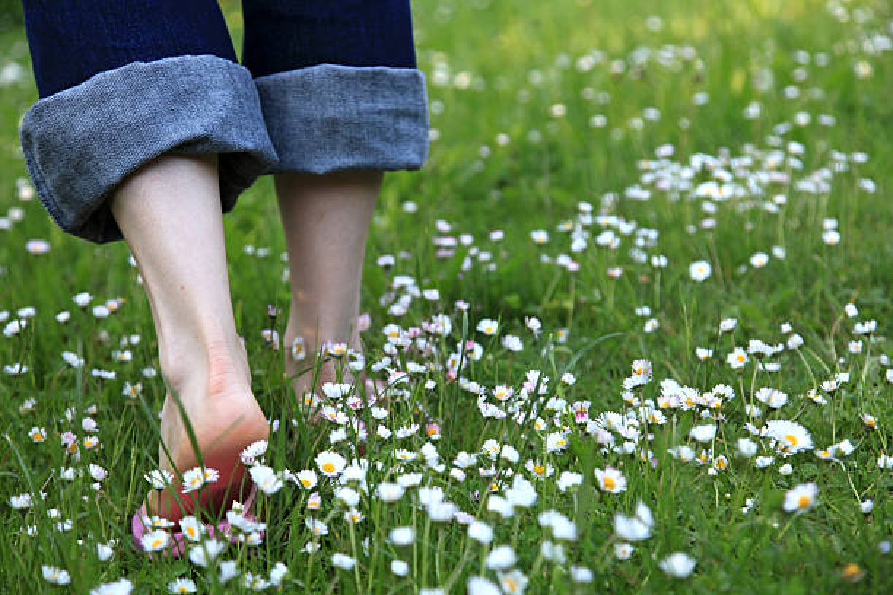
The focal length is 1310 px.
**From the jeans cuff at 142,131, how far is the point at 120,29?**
I'd say 79mm.

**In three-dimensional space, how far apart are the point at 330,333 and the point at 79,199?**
~283mm

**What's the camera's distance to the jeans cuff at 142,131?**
The camera is 945mm from the jeans cuff at 142,131.

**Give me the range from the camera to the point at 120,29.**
The point at 120,29 sits about 957mm away.

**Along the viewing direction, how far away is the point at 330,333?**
The camera is 1173mm from the point at 330,333.

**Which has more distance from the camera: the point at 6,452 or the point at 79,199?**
That's the point at 6,452.

